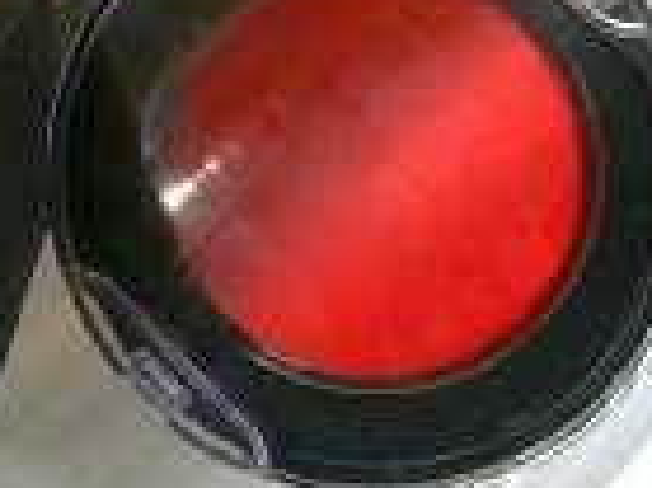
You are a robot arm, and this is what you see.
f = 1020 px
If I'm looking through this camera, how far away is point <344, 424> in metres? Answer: 0.085 m.
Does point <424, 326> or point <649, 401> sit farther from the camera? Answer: Point <649, 401>.
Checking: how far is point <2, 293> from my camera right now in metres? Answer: 0.088 m.
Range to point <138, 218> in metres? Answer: 0.085 m.
